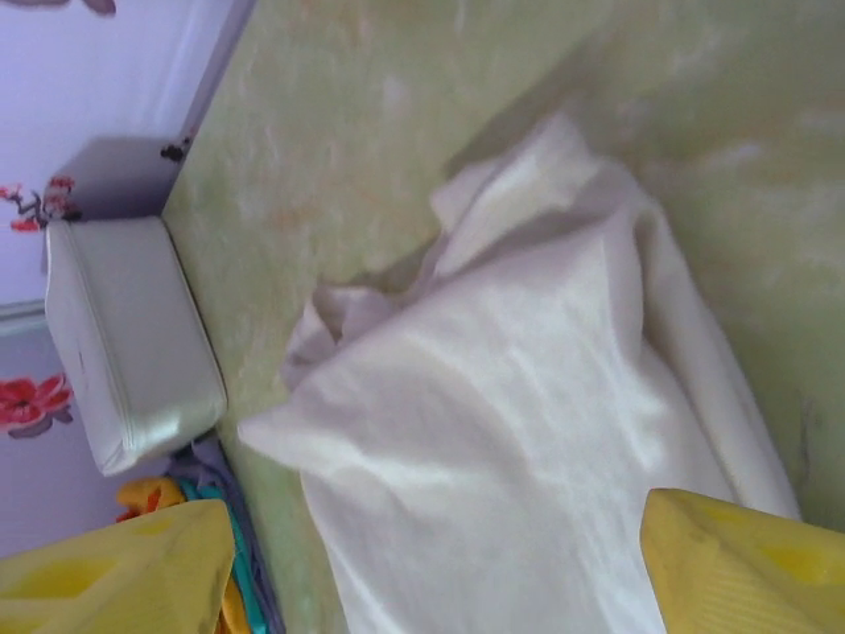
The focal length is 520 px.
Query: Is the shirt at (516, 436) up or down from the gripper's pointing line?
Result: down
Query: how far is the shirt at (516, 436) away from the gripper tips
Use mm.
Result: 106mm
